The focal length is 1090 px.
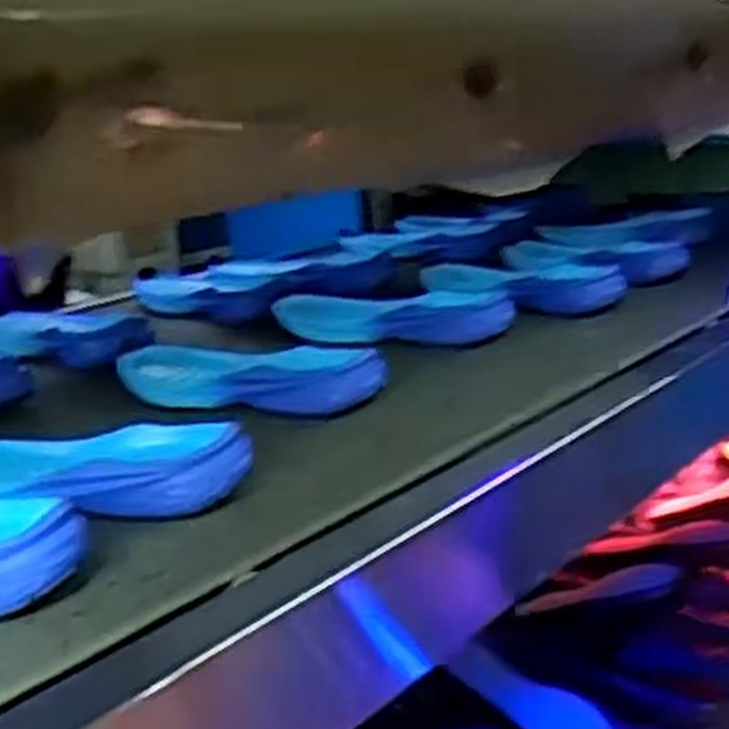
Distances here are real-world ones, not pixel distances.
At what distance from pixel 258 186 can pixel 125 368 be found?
612mm

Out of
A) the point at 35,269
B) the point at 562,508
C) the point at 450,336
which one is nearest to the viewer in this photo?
the point at 562,508

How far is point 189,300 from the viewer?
3.942 ft

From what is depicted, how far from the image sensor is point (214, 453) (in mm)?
671

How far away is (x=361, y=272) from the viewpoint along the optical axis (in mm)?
1246

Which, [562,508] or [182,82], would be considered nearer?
[182,82]

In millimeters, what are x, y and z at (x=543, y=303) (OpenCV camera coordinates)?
(179, -61, 1088)

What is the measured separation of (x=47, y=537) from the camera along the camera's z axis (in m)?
0.57

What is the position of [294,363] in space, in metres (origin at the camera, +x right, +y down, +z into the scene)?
(-0.056, -0.001, 0.875)

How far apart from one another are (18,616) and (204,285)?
70.4cm

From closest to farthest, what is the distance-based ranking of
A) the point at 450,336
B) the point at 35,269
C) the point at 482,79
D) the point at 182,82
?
the point at 182,82, the point at 482,79, the point at 450,336, the point at 35,269

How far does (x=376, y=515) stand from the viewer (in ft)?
2.06

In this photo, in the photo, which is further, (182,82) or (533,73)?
(533,73)

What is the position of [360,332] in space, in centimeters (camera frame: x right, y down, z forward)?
(-0.4, -3.0, 103.2)

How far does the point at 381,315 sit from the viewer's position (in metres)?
1.04

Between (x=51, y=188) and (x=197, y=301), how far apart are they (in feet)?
3.01

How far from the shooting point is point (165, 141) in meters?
0.32

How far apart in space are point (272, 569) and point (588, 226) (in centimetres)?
101.0

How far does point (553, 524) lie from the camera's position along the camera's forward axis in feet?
3.04

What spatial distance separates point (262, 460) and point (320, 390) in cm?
10.5

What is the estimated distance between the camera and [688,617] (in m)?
1.43

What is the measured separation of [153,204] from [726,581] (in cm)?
133.1
